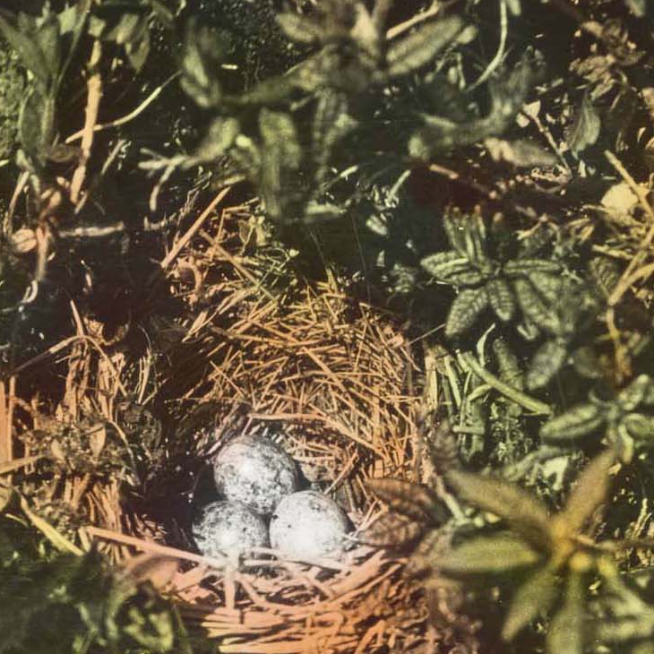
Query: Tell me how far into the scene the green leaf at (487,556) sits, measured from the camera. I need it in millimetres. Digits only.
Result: 362
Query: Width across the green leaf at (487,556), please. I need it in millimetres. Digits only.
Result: 8
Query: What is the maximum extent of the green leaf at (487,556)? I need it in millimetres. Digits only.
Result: 23
